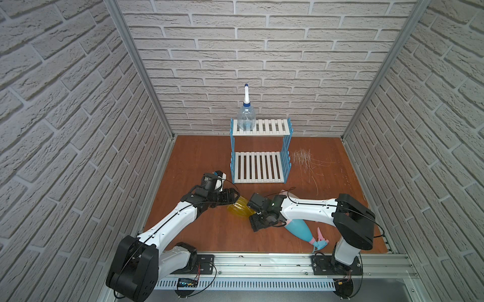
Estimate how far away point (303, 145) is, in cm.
118.9
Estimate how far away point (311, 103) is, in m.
1.08
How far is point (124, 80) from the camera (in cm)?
80.2
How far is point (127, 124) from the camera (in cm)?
81.9
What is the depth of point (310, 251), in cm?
79.2
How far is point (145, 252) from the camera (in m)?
0.41
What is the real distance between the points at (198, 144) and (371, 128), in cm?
102.3
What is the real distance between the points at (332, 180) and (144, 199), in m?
1.03
